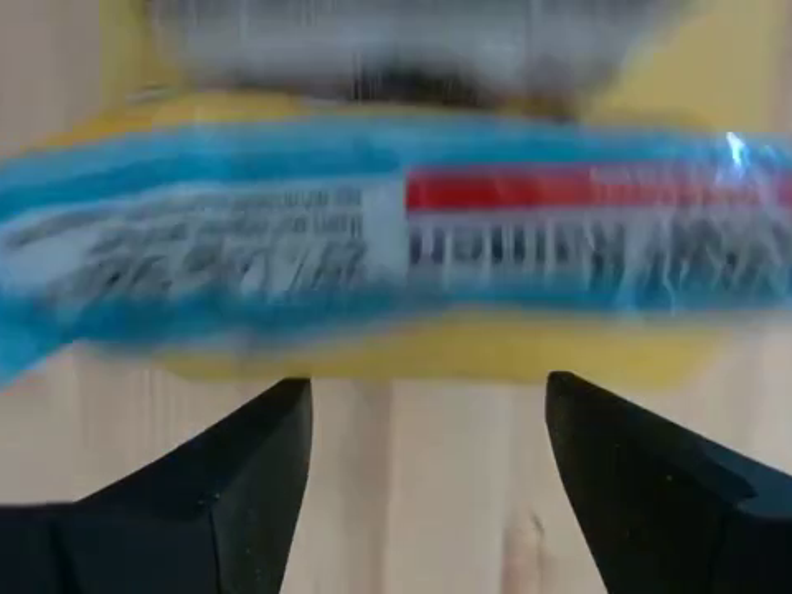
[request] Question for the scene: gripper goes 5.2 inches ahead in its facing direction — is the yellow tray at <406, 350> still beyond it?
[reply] no
